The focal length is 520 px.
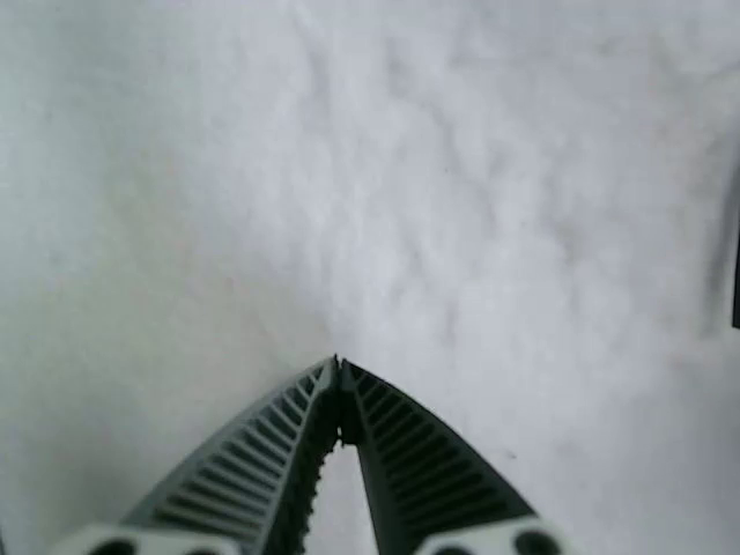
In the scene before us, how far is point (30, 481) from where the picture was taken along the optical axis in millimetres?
151

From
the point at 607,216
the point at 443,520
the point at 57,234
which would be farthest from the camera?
the point at 57,234

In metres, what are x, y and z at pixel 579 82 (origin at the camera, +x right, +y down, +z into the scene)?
(0.047, -0.040, 0.113)

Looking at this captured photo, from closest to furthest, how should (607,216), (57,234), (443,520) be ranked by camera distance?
(443,520), (607,216), (57,234)

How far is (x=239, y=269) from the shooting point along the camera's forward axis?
0.132 m

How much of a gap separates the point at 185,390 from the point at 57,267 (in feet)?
0.153

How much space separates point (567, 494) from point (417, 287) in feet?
0.204

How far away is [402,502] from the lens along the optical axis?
88 millimetres

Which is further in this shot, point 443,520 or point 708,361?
point 708,361

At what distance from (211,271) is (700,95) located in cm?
11.7

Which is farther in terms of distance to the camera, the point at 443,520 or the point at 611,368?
the point at 611,368

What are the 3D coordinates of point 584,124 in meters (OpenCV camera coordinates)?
(0.049, -0.032, 0.114)

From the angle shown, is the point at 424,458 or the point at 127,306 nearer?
the point at 424,458

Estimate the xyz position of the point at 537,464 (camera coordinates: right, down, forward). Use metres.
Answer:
(0.043, 0.047, 0.128)

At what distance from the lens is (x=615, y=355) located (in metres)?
0.121

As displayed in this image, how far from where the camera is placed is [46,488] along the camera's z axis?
15.0 cm

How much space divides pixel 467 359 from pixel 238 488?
6.1cm

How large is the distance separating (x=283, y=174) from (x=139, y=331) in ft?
0.188

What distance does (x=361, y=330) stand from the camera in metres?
0.129

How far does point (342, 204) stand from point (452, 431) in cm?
5.7

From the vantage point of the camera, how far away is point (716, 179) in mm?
112

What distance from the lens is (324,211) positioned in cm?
12.6

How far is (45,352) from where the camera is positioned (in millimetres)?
144
